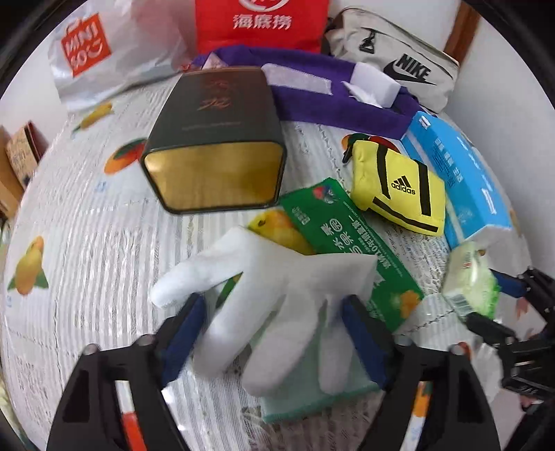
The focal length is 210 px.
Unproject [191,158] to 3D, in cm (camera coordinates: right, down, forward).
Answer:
(-4.2, -4.3, 9.8)

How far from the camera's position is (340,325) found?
10.4 centimetres

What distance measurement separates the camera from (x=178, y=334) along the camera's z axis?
76 millimetres

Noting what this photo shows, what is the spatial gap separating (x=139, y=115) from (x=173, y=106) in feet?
0.52

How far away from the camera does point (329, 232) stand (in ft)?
0.47

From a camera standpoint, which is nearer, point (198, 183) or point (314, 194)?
point (198, 183)

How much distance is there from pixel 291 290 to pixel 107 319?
0.403ft

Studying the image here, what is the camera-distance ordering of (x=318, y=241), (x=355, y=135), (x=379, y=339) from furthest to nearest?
(x=355, y=135) → (x=318, y=241) → (x=379, y=339)

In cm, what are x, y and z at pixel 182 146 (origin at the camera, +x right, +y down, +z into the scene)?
(-4.5, -4.7, 9.1)

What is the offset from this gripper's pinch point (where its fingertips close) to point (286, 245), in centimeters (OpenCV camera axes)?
(0.8, -3.2, 1.0)

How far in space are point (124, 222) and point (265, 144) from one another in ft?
0.40

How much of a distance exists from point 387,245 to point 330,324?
0.264 feet

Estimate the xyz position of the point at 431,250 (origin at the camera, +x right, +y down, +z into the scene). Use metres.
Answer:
(0.140, 0.008, 0.152)

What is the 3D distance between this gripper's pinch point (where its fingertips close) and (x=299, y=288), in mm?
27

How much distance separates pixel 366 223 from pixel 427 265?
0.222 ft

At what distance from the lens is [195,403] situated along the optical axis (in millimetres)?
90

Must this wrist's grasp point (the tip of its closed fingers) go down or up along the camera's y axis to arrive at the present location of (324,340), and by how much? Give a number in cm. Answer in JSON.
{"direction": "down", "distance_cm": 1.8}

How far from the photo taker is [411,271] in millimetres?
140

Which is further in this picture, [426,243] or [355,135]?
[355,135]

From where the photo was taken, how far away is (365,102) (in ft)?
0.74

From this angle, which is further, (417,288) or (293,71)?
(293,71)

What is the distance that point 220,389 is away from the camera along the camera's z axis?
0.10 metres

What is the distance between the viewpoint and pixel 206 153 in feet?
0.32

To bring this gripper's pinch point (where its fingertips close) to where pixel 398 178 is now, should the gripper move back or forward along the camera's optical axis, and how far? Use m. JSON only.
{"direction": "forward", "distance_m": 0.031}

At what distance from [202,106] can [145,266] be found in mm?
108

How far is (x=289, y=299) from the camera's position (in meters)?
0.11

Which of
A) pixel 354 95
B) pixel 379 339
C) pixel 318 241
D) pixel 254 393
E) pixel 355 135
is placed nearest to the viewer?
pixel 379 339
